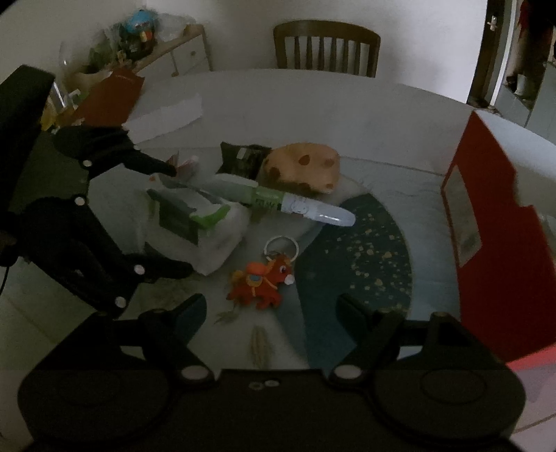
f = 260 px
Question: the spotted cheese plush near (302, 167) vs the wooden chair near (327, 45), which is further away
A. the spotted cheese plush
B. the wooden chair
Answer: B

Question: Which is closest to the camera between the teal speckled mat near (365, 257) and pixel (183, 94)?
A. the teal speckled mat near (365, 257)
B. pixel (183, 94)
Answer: A

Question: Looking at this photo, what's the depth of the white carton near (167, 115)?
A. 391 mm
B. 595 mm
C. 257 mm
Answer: A

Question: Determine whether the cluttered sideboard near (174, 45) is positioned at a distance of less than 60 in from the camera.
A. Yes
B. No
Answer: A

